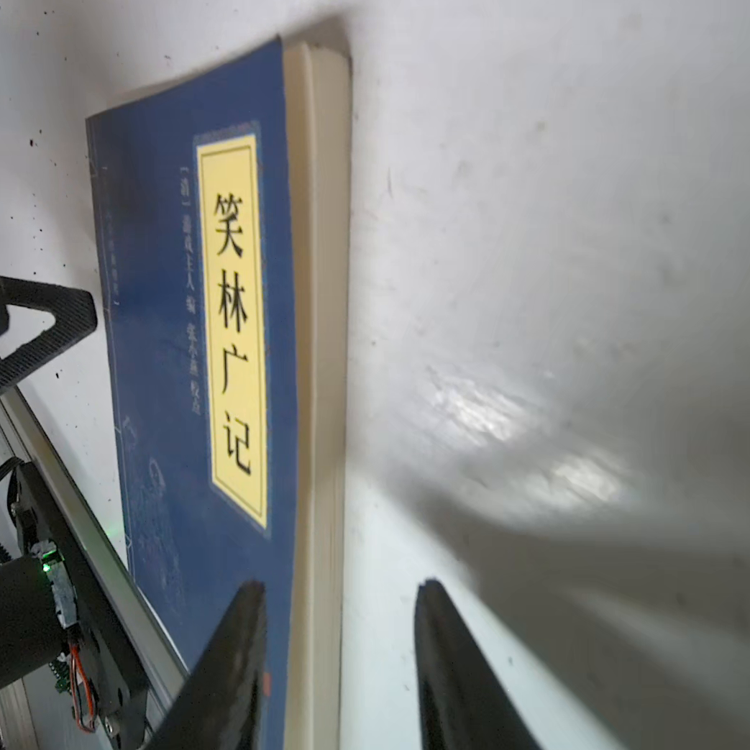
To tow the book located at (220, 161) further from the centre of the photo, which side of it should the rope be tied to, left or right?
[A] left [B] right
A

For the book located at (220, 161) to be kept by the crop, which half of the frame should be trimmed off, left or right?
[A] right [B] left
A

